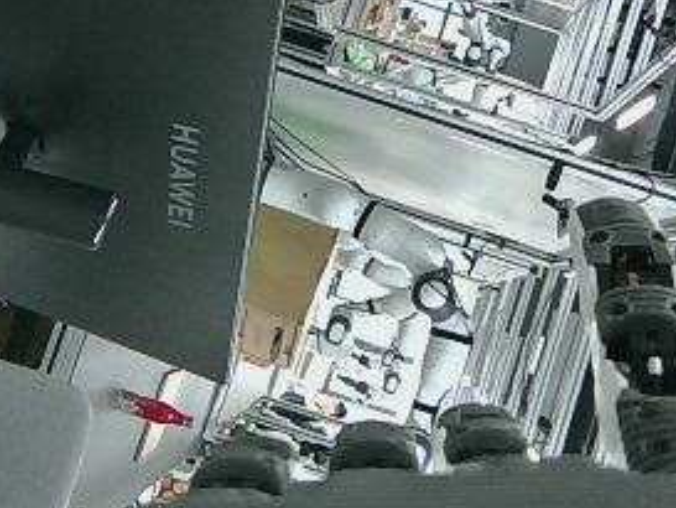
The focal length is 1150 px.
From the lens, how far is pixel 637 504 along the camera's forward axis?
0.102 metres

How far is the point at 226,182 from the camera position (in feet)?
2.557

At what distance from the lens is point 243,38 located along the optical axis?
674 mm

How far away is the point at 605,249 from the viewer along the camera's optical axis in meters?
0.208

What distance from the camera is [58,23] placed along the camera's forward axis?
71.4cm

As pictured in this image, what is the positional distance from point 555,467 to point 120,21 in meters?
0.623

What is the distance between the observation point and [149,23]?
0.688 metres

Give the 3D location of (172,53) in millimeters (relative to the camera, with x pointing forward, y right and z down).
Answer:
(701, -101, -122)

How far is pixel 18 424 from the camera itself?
75.49 inches

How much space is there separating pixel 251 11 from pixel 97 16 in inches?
4.09

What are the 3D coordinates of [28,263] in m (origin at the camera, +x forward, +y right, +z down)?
(0.941, -0.247, 0.007)

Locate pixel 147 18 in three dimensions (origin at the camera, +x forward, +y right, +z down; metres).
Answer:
(0.685, -0.113, -0.140)

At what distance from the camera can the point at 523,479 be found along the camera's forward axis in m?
0.109

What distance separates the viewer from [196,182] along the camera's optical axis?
0.787m
